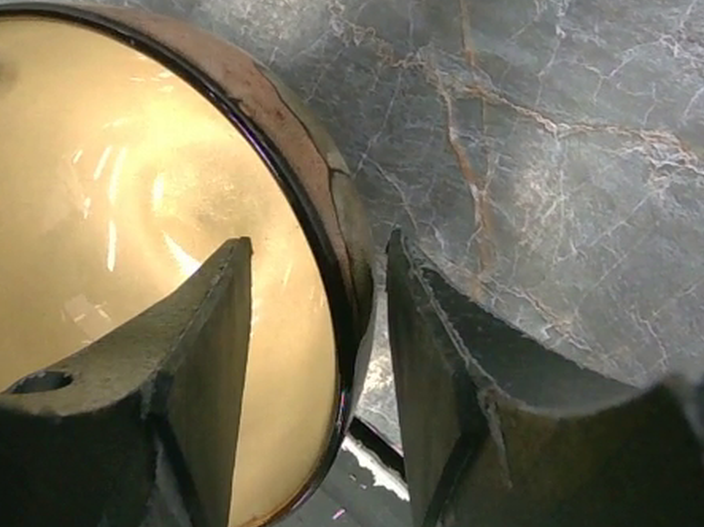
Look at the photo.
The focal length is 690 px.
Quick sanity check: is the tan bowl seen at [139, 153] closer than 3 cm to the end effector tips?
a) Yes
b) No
b
